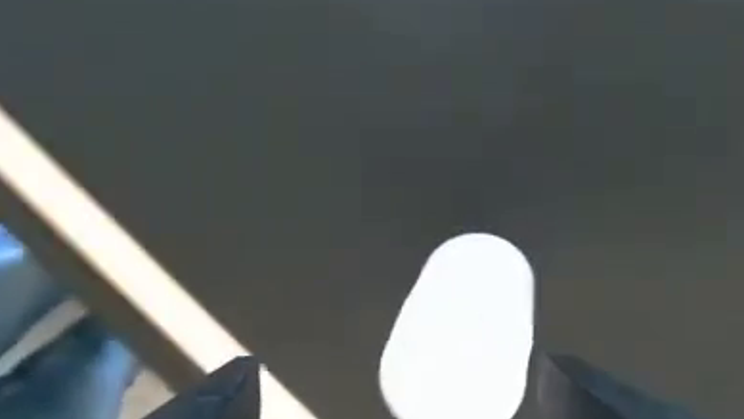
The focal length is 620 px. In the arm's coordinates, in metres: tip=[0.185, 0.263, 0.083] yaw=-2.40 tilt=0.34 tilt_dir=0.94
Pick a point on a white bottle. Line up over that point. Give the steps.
White bottle: pixel (459, 341)
Where the gripper would land: (455, 301)
Error right in the picture ≈ 0.003 m
Error up in the picture ≈ -0.004 m
Picture right, in the arm's axes = (cos(yaw), sin(yaw)) = (cos(-2.40), sin(-2.40)) = (-0.737, -0.675)
Picture up, in the arm's axes = (-sin(yaw), cos(yaw)) = (0.675, -0.737)
Move = error right * picture right + error up * picture up = 0.003 * (-0.737, -0.675) + (-0.004) * (0.675, -0.737) = (-0.005, 0.001) m
Goal = tip + move = (0.185, 0.263) + (-0.005, 0.001) = (0.180, 0.264) m
Distance to move = sqrt((-0.005)^2 + 0.001^2) = 0.005 m
Lined up before moving (within 0.02 m)? 0.005 < 0.02, so yes
